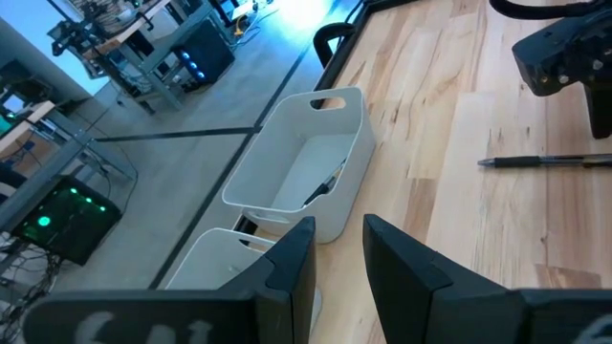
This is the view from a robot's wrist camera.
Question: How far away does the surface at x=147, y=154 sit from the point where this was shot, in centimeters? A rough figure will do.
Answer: About 295 centimeters

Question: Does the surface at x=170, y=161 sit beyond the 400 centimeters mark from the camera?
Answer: No

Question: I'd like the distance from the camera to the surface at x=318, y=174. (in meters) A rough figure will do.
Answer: About 0.45 meters

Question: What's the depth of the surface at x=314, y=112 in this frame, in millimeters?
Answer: About 464 millimeters

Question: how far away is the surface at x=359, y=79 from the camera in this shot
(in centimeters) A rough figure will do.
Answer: About 56 centimeters

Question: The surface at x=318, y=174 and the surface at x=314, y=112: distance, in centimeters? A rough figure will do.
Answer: About 9 centimeters

